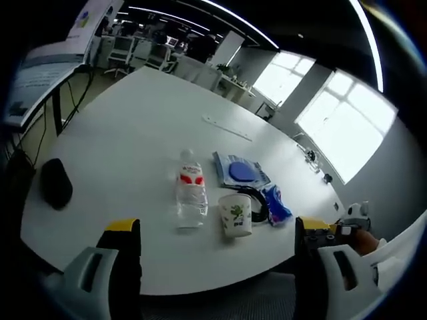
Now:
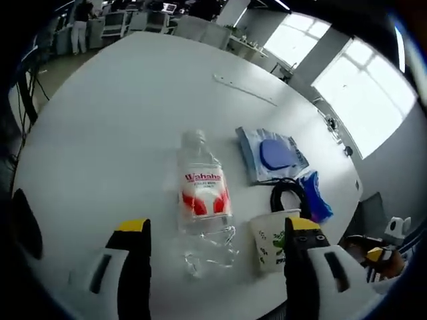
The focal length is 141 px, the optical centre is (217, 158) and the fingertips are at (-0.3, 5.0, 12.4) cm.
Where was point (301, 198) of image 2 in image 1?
[262, 202]
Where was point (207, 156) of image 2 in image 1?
[194, 161]
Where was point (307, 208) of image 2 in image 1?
[267, 209]
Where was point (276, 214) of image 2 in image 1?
[233, 195]
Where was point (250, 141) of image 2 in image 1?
[222, 161]
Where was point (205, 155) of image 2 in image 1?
[193, 161]
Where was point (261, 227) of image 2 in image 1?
[223, 204]
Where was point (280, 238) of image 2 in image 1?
[235, 208]
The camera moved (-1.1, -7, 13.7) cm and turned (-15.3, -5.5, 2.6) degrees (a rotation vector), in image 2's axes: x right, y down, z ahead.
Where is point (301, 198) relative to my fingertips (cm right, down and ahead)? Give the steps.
Match in image 1: (262, 202)
Lens distortion: too large to triangulate
Depth ≈ 25.7 cm
Right of the camera ≈ 18.2 cm
Down from the camera ≈ 8.6 cm
Offset = (right, down, depth) - fingertips = (18.2, 8.6, 25.7) - (-0.3, 5.0, 12.4) = (18.5, 3.6, 13.3) cm
Would closing now pinch that exact spot? no
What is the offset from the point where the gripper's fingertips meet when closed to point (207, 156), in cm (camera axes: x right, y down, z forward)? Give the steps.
Match in image 1: (194, 161)
Lens distortion: small
Corrected for the turn = (194, 161) rotated by (15.3, 5.5, -2.6) degrees = (207, 124)
Disparity in y = 124 - 156 = -32 px
Pixels from centre = 124 - 158 = -34 px
Depth = (focal length · move down - pixels from centre · move ahead) / disparity = (141 · (-7) - (-34) · 13.7) / (-32) = (-987 - (-465.8)) / (-32) = -521.2 / (-32) = 16.3 cm
Right of the camera = (x - centre x) · depth / focal length = (207 - 217) · 16.3 / 141 = -1.2 cm
Down from the camera = (y - centre y) · depth / focal length = (156 - 158) · 16.3 / 141 = -0.2 cm
Offset = (right, down, depth) - fingertips = (-1.2, -0.2, 16.3) - (-0.3, 5.0, 12.4) = (-0.9, -5.2, 3.9) cm
Would closing now pinch that exact spot? no
